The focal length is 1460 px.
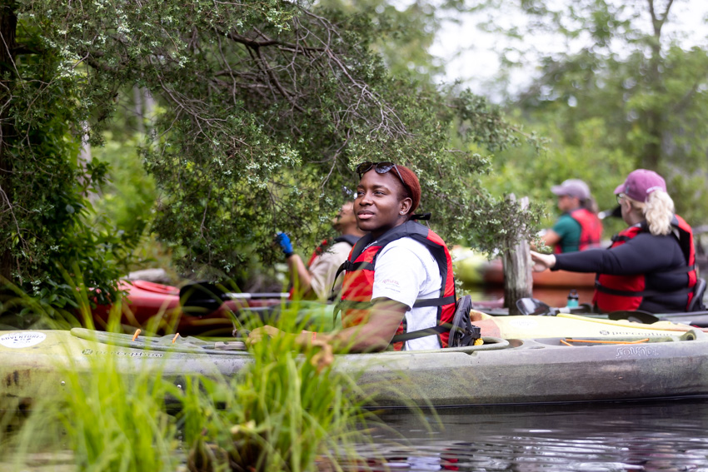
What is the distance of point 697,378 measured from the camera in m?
8.57

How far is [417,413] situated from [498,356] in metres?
0.54

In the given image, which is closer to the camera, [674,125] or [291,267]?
[291,267]

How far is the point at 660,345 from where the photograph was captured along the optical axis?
336 inches

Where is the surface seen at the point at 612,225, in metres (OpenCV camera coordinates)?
(5.16, -0.22, 29.11)

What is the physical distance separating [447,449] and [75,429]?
265 cm

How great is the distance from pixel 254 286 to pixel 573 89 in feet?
70.9

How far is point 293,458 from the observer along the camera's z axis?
432 cm

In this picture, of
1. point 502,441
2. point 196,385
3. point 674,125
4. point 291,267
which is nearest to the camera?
point 196,385

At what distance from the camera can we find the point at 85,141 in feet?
29.7

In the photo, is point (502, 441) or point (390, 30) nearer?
point (502, 441)

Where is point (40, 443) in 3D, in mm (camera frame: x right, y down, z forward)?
(-1276, 844, 5937)

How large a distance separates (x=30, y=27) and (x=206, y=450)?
17.5ft

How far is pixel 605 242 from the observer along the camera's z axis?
2939 centimetres

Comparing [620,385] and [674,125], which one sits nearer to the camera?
[620,385]

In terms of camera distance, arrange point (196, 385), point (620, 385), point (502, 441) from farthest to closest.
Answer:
point (620, 385) → point (502, 441) → point (196, 385)

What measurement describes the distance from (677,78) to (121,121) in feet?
41.3

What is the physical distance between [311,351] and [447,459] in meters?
1.77

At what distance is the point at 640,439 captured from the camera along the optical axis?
7.10m

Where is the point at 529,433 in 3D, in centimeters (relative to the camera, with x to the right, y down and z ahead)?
(88, 99, 729)

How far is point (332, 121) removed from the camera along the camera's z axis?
944cm

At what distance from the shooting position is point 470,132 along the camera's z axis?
11.3 meters

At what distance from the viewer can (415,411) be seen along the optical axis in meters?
7.80
